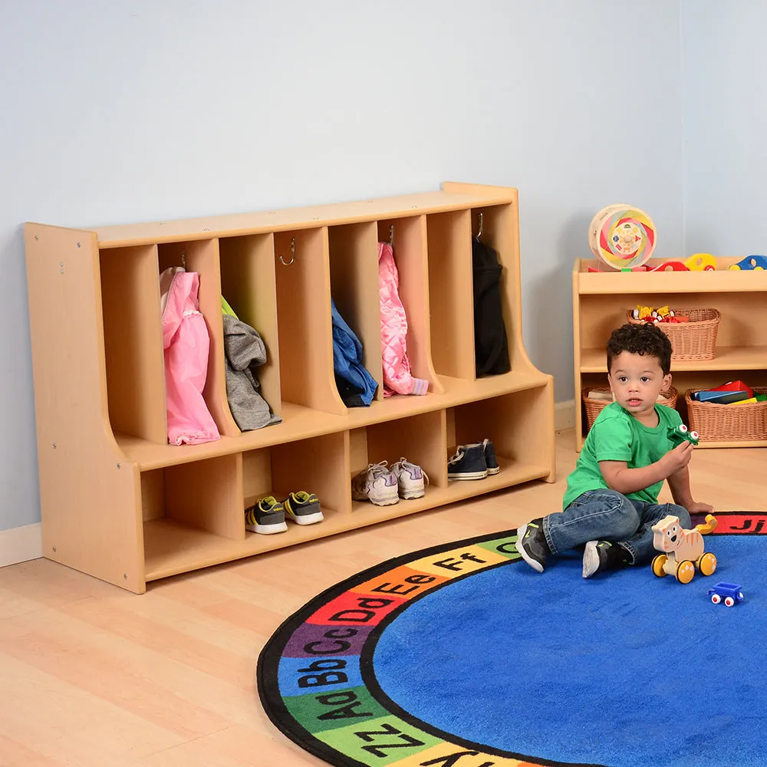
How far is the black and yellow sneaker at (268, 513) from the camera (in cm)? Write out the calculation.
Opposite edges: (244, 515), (285, 515)
Physical span across the line of sight ≈ 11.0 cm
Span in the image = 285 - 244 = 41 px
Focal length ≈ 1190 px
Distance from the camera = focal length × physical span / span in the image = 1190 × 11.0 / 41 = 319.3 cm
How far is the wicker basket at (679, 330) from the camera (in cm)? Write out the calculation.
Opposite edges: (627, 317), (721, 320)
Physical span across the line of sight ≈ 31.9 cm
Span in the image = √((721 - 627)² + (320 - 317)²) = 94 px
Distance from the camera = focal length × physical span / span in the image = 1190 × 31.9 / 94 = 403.8 cm
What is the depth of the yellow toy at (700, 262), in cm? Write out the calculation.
Opposite edges: (684, 262), (716, 262)
Physical span across the line of sight ≈ 11.4 cm
Span in the image = 716 - 684 = 32 px
Distance from the camera = focal length × physical span / span in the image = 1190 × 11.4 / 32 = 423.9 cm
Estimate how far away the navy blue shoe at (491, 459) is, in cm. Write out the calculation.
Opposite edges: (487, 438), (493, 475)
Physical span across the line of sight ≈ 11.5 cm
Span in the image = √((493 - 487)² + (475 - 438)²) = 37 px
Distance from the camera = focal length × physical span / span in the image = 1190 × 11.5 / 37 = 369.9 cm
